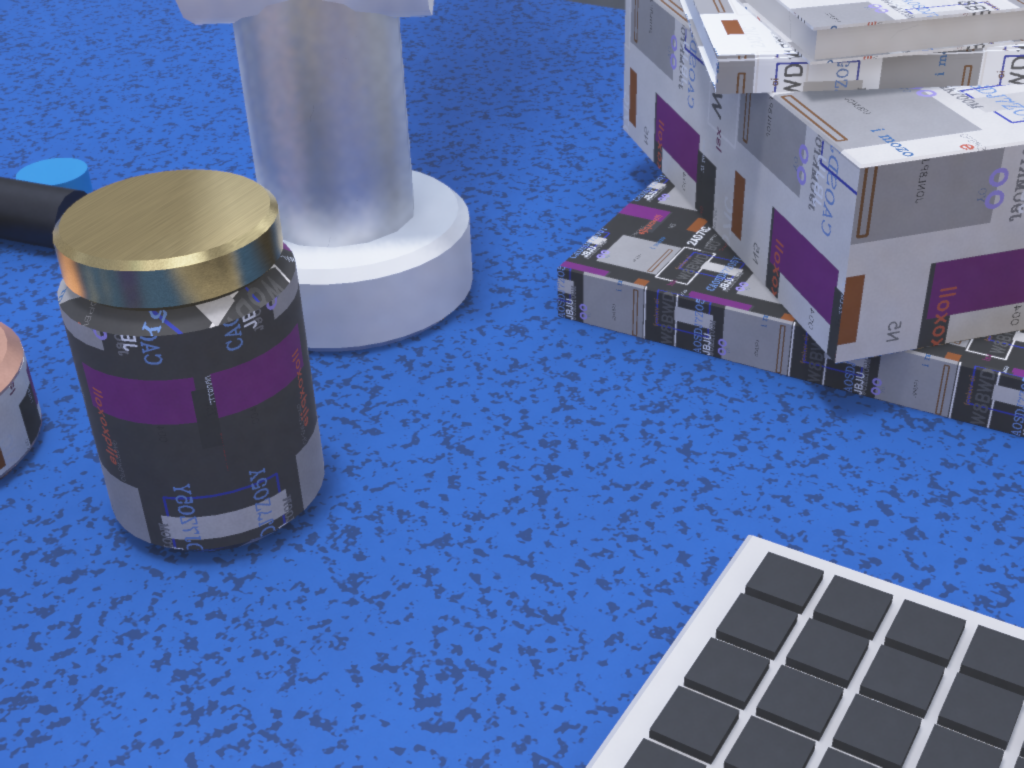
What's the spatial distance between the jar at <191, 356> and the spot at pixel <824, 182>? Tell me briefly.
20.3 cm or so.
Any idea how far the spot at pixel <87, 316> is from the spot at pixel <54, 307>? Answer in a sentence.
It comes to 18.6 cm.
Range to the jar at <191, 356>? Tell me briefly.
Roughly 34.2 cm from the viewpoint.
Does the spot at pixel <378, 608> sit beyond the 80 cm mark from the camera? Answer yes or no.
No.
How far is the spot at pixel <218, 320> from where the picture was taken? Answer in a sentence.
I'd say 34.0 cm.
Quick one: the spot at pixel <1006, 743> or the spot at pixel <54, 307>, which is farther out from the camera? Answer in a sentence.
The more distant is the spot at pixel <54, 307>.
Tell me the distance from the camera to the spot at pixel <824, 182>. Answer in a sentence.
Its depth is about 40.5 cm.
